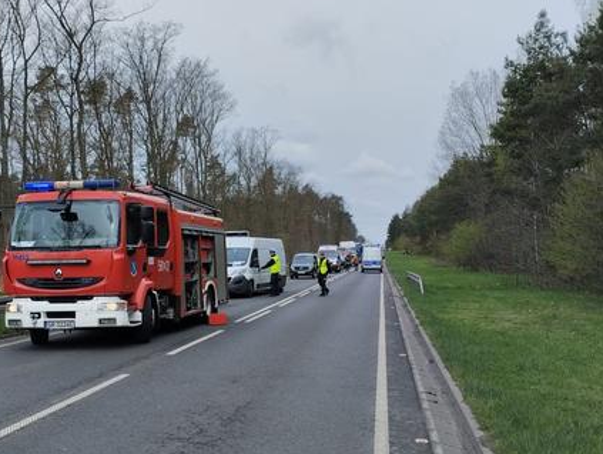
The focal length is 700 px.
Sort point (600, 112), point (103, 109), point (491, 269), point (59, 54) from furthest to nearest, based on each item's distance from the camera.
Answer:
1. point (491, 269)
2. point (103, 109)
3. point (59, 54)
4. point (600, 112)

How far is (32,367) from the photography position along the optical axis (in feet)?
34.2

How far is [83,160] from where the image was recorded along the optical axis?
3224 centimetres

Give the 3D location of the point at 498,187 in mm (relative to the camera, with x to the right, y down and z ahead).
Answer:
(13057, -2566, 47925)

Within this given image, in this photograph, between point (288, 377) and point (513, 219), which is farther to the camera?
point (513, 219)

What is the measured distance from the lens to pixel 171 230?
15.4 meters

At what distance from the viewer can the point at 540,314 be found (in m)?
19.4

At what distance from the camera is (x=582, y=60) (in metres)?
24.8

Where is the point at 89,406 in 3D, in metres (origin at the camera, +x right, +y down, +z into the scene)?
(-2.40, 2.02, 7.74)

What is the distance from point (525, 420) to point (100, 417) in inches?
169

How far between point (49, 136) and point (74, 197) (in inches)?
962

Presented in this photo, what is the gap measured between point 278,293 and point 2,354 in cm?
1900

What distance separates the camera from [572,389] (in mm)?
8738

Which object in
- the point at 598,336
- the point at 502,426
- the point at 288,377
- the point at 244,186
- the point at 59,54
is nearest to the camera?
the point at 502,426

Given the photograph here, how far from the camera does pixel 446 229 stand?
245ft

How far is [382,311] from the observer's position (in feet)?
70.1

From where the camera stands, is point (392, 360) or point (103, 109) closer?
point (392, 360)

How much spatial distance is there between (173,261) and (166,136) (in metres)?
32.6

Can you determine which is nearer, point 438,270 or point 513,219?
point 513,219

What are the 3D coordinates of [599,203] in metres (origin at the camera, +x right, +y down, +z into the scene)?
(9.41, -0.72, 22.94)

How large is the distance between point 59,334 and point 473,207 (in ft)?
146

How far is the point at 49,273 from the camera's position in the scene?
12333 millimetres

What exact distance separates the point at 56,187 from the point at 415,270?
144 feet
